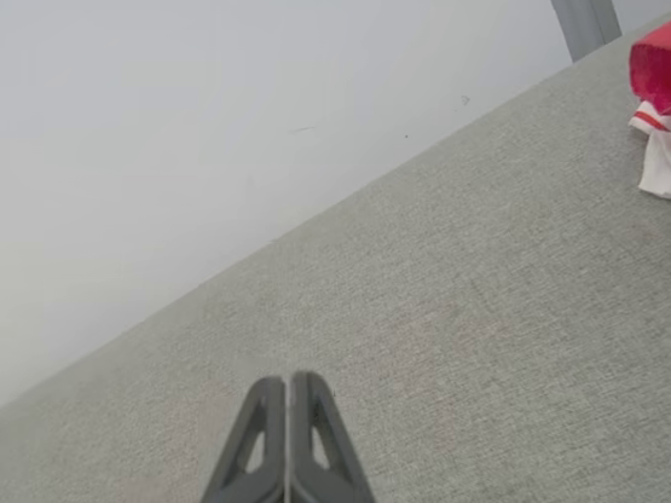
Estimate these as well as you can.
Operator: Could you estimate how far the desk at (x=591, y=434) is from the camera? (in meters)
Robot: 0.208 m
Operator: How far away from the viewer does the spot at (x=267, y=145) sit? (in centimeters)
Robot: 61.9 cm
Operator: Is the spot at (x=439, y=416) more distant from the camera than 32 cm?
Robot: no
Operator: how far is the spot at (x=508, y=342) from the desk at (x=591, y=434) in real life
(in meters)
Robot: 0.055 m
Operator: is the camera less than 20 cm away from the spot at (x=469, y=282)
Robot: no
